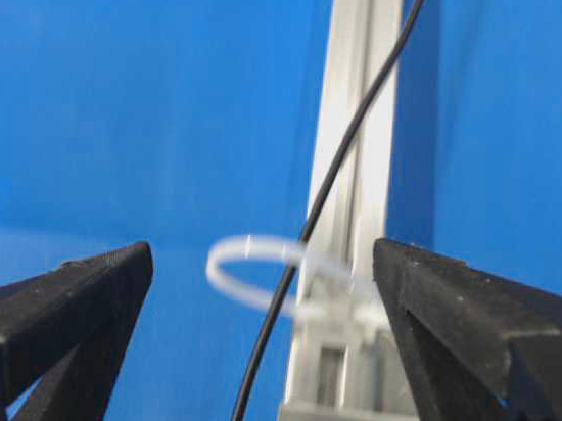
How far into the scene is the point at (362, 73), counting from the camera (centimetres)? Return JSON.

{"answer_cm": 27.8}

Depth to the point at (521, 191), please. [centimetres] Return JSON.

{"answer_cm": 27.9}

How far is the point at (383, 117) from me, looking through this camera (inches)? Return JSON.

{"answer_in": 10.4}

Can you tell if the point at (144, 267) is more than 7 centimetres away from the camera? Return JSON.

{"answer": true}

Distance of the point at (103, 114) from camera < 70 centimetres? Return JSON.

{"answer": true}

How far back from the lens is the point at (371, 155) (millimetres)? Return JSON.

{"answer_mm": 257}

